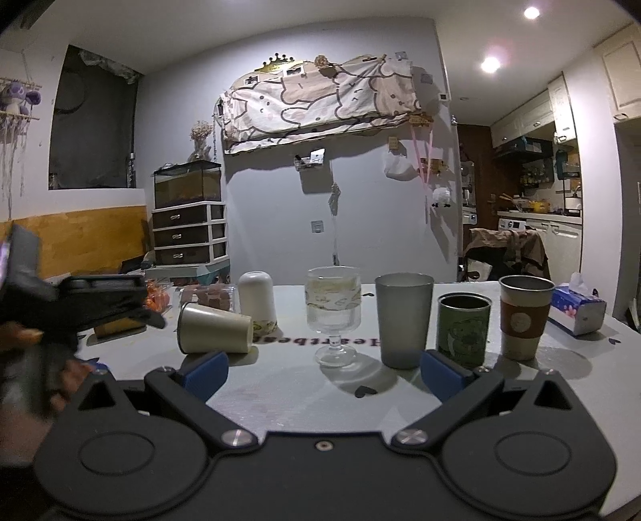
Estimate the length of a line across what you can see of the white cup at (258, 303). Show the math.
Real size ~ 6.1 cm
Edge pixels: (239, 306), (274, 302)
Size in the image = sqrt((274 - 239)**2 + (306 - 302)**2) = 35 px
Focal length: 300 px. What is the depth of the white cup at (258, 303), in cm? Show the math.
Distance from the camera = focal length * real size / size in the image = 300 * 6.1 / 35 = 52.3 cm
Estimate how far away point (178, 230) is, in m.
1.241
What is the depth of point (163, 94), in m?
1.314
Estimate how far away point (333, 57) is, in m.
1.160
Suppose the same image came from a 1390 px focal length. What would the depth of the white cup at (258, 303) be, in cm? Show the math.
Distance from the camera = focal length * real size / size in the image = 1390 * 6.1 / 35 = 242.3 cm
